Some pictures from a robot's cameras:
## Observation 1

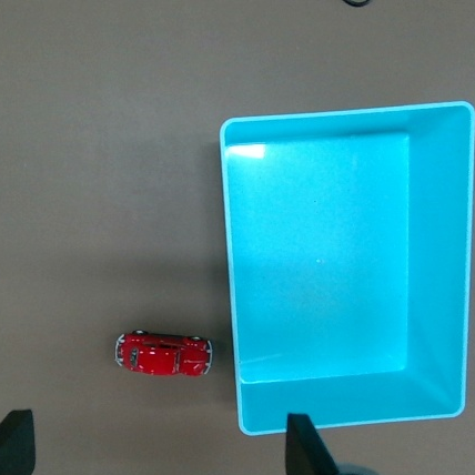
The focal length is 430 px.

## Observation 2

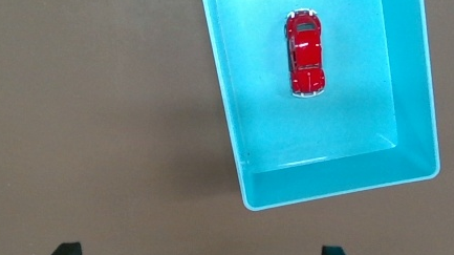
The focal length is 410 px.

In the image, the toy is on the right.
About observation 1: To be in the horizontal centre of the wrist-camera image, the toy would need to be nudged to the right.
